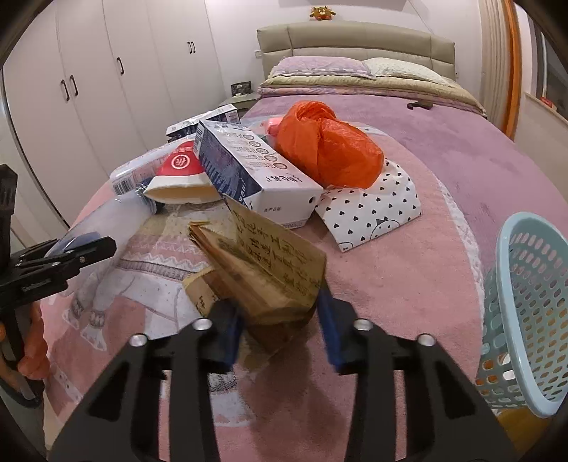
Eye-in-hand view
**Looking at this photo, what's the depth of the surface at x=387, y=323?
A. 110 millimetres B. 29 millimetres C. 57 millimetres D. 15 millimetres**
A.

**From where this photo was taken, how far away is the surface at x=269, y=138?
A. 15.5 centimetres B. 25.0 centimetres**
B.

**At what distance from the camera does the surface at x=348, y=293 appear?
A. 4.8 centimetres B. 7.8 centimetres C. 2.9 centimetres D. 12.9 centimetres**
D.

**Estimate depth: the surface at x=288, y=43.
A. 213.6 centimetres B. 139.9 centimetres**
B.

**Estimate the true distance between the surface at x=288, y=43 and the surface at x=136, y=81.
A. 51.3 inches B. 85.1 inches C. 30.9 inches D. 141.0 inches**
A.

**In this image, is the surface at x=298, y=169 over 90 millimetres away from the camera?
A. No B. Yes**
B.

